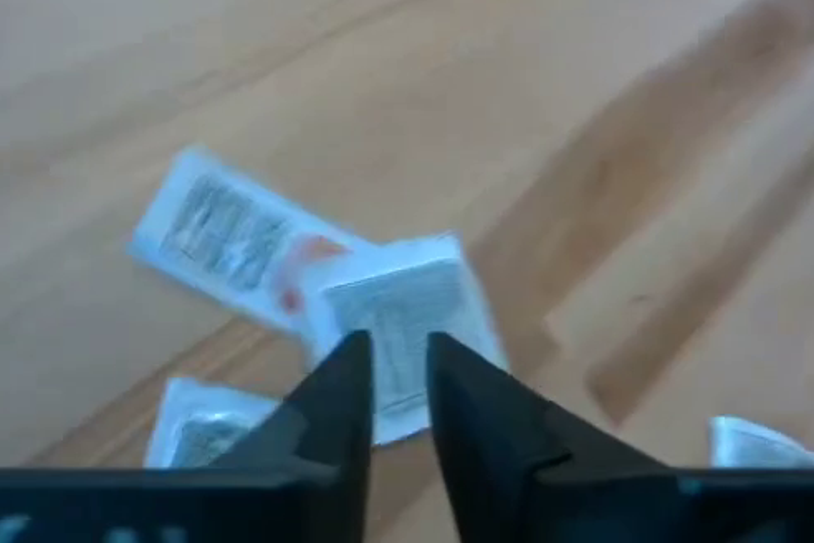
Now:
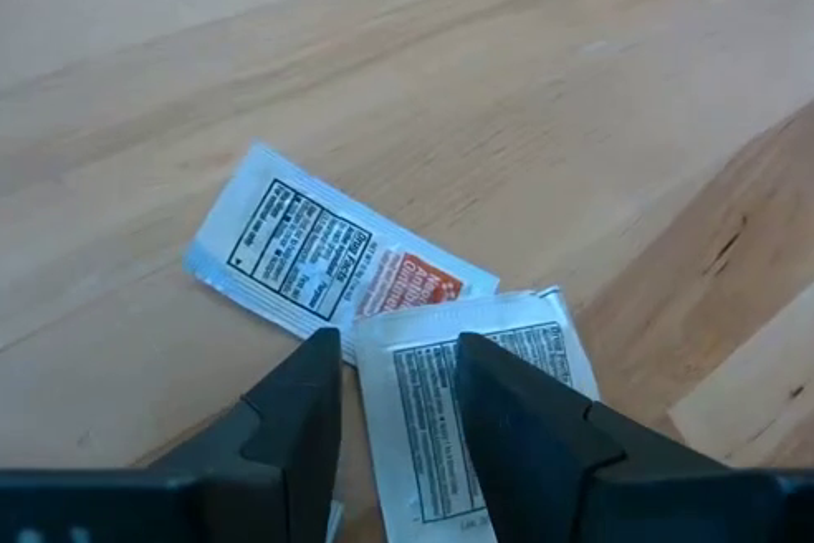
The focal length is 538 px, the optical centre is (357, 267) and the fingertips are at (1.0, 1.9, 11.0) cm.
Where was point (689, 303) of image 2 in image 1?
[560, 234]
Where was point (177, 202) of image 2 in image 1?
[121, 198]
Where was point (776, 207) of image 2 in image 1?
[628, 155]
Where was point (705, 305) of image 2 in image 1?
[572, 235]
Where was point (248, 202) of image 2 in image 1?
[182, 198]
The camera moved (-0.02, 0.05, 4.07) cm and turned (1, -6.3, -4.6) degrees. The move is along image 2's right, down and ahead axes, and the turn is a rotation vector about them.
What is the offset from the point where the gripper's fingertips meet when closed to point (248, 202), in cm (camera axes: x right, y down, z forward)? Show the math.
Match in image 1: (182, 198)
Lens distortion: small
With the camera's turn undone = (182, 198) rotated by (-1, 6.3, 4.6) degrees = (251, 198)
Parallax in y = 198 - 202 = -4 px, too small to triangulate
Estimated depth: about 11.1 cm
Right of the camera = (x - centre x) * depth / focal length = (248 - 357) * 11.1 / 538 = -2.2 cm
Down from the camera = (y - centre y) * depth / focal length = (202 - 267) * 11.1 / 538 = -1.3 cm
Offset = (right, down, depth) - fingertips = (-2.2, -1.3, 11.1) - (1.0, 1.9, 11.0) = (-3.2, -3.2, 0.1) cm
If I closed now, would that point be between the fingertips? no
